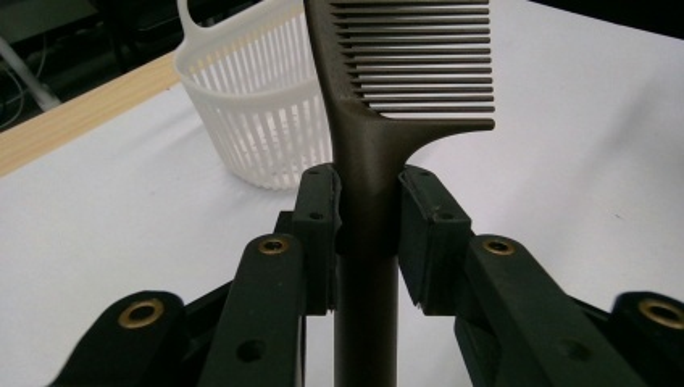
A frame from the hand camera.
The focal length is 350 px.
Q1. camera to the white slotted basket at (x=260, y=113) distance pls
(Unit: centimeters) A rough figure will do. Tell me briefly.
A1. It's about 19 cm away.

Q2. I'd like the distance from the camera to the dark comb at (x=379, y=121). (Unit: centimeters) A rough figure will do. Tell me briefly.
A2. Roughly 9 cm from the viewpoint.

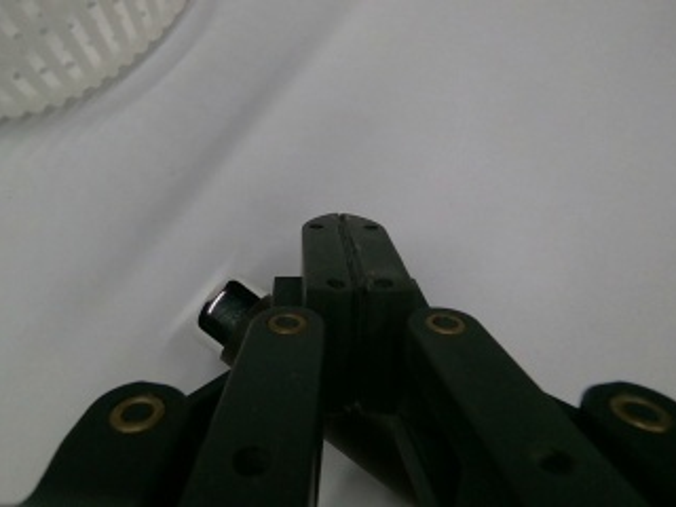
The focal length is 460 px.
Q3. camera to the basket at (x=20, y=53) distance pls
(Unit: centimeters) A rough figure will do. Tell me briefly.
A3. It's about 11 cm away.

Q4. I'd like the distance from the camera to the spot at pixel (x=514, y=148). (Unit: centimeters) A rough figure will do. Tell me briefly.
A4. Roughly 14 cm from the viewpoint.

